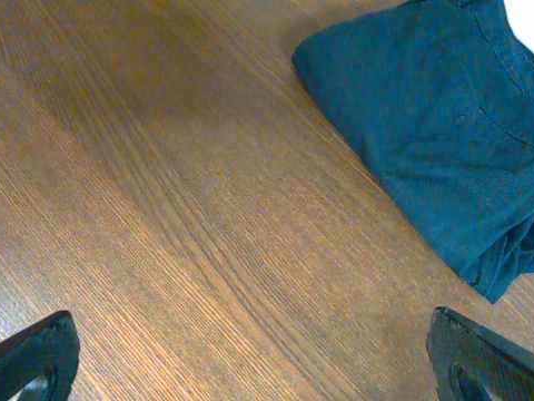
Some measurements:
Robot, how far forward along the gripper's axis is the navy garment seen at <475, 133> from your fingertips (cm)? 24.5cm ahead.
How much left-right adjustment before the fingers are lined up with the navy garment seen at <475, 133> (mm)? 196mm right, approximately.
